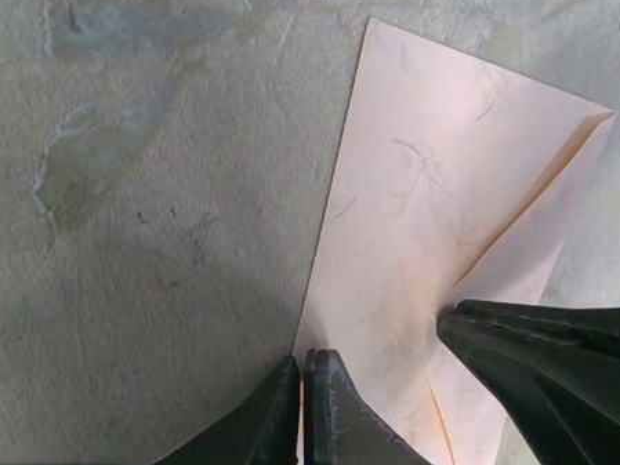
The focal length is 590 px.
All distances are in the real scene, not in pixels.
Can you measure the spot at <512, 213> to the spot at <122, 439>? 133 mm
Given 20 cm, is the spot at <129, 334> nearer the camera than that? Yes
